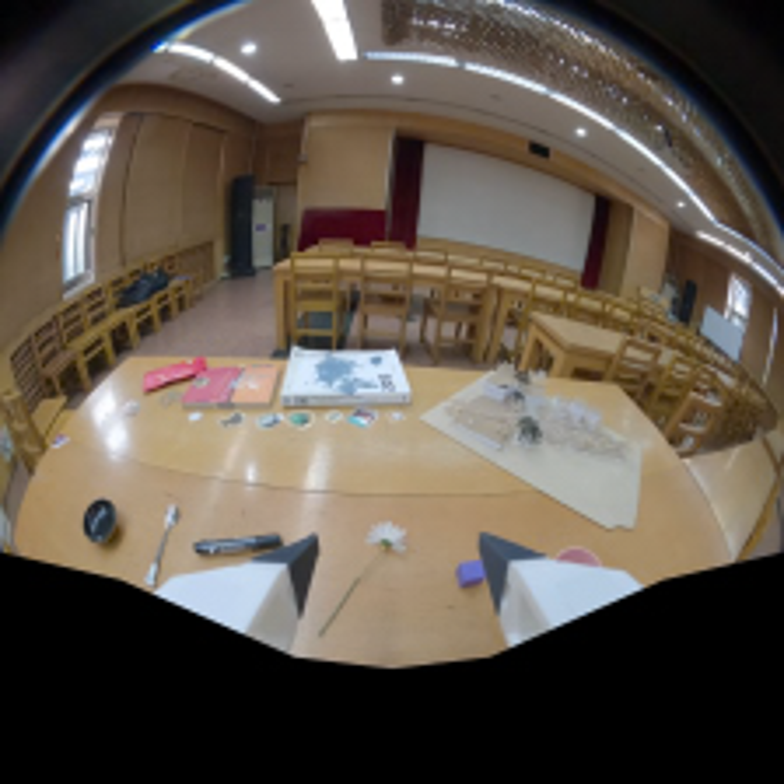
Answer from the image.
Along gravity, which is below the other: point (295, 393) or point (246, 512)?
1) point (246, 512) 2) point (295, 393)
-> 1
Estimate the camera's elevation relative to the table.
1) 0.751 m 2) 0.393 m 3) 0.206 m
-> 2
